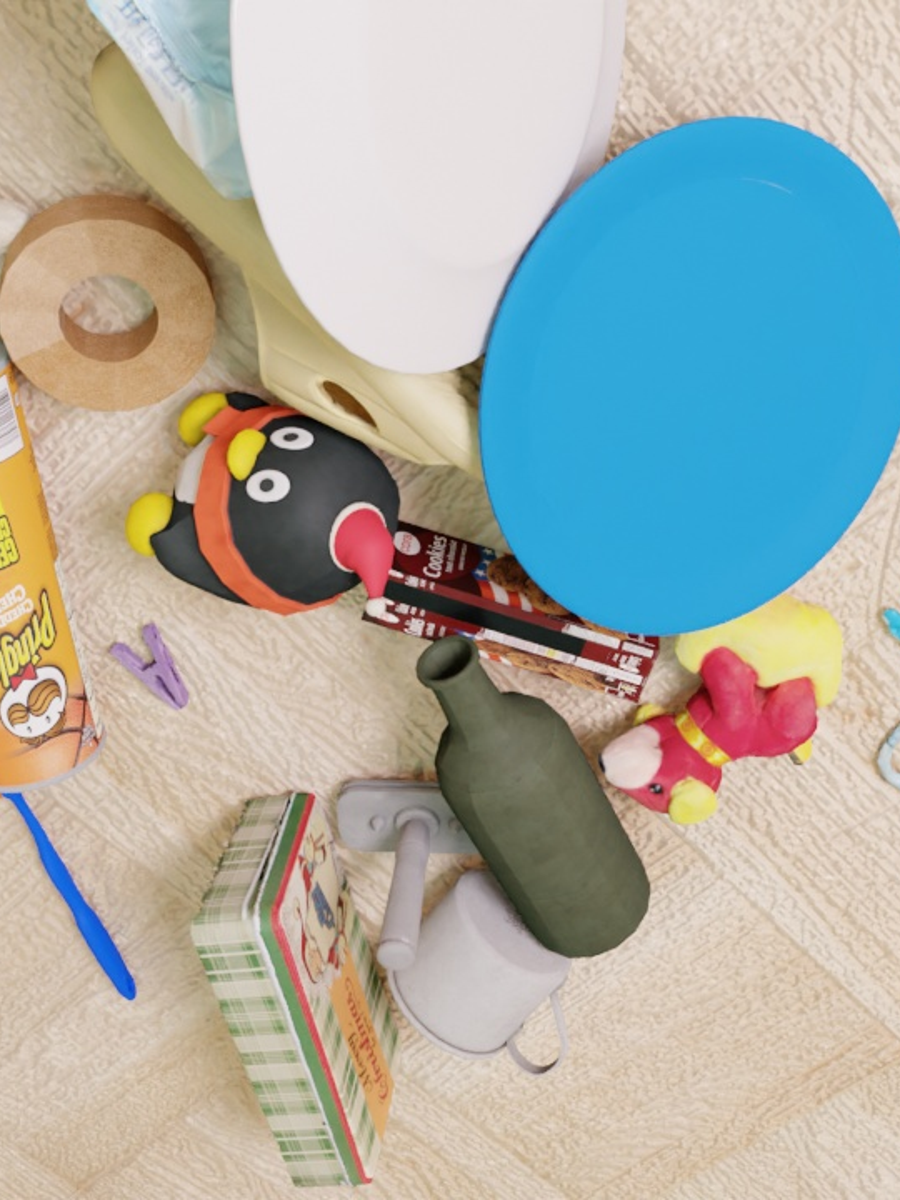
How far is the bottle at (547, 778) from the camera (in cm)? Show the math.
Endpoints: (435, 641), (617, 947)
Real size: about 18.0 cm
Size in pixels = sqrt((617 - 435)^2 + (947 - 641)^2) = 356 px
Focal length: about 1530 px
Depth = focal length * real size / size in pixels = 1530 * 18.0 / 356 = 77.4 cm
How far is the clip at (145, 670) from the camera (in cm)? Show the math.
Endpoints: (140, 630), (187, 705)
Real size: about 4.7 cm
Size in pixels = sqrt((187 - 140)^2 + (705 - 630)^2) = 89 px
Depth = focal length * real size / size in pixels = 1530 * 4.7 / 89 = 80.8 cm
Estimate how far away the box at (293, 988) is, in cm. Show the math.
Endpoints: (238, 821), (370, 1181)
Real size: about 21.3 cm
Size in pixels = sqrt((370 - 238)^2 + (1181 - 821)^2) = 383 px
Depth = focal length * real size / size in pixels = 1530 * 21.3 / 383 = 85.1 cm
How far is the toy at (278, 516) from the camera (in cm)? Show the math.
Endpoints: (143, 494), (382, 597)
Real size: about 11.9 cm
Size in pixels = sqrt((382 - 143)^2 + (597 - 494)^2) = 260 px
Depth = focal length * real size / size in pixels = 1530 * 11.9 / 260 = 70.0 cm
